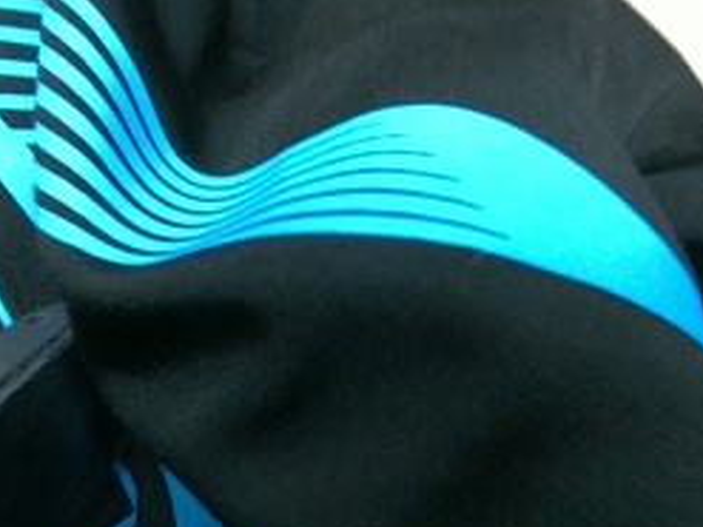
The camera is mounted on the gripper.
Along the viewing direction, how far away is the spot at (257, 388)? In cm, please. Answer in JSON.
=> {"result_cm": 7.1}
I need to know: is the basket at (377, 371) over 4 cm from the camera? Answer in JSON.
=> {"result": null}
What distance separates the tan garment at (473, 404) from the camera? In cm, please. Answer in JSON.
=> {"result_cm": null}
I want to know how far the spot at (567, 411) is from the camera. In cm, please. Answer in JSON.
=> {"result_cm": 6.0}
Point to a black-and-blue garment. Answer in JSON.
=> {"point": [365, 215]}
